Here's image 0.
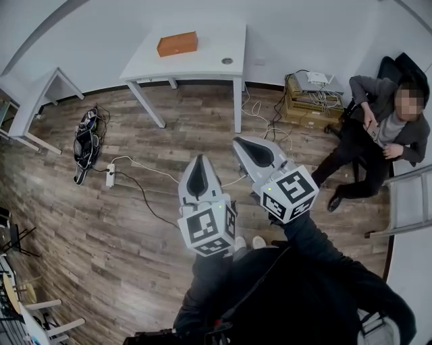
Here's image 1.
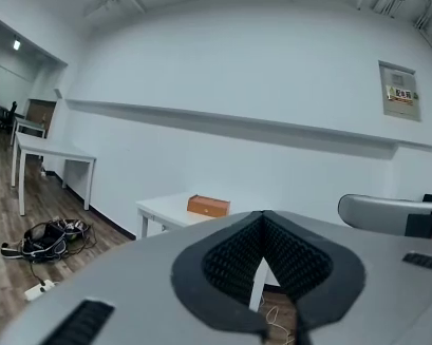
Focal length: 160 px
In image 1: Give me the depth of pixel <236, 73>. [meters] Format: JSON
{"answer_m": 1.28}

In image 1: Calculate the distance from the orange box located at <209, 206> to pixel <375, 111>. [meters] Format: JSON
{"answer_m": 1.48}

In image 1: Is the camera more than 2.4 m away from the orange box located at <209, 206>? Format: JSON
{"answer": false}

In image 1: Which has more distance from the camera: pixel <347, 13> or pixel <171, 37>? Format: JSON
{"answer": "pixel <171, 37>"}

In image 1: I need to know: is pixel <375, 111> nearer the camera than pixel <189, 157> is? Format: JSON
{"answer": true}

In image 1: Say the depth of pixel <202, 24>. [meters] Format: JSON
{"answer_m": 1.45}

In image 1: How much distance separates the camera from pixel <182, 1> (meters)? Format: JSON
{"answer_m": 1.62}

